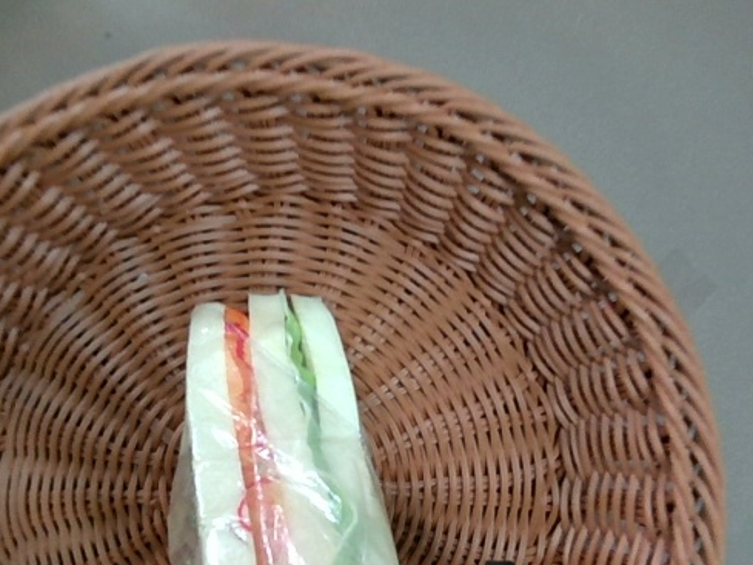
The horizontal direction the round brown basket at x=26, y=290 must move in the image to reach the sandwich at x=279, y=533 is right.
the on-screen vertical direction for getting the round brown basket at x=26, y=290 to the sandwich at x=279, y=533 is down
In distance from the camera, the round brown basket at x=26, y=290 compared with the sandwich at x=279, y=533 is farther.
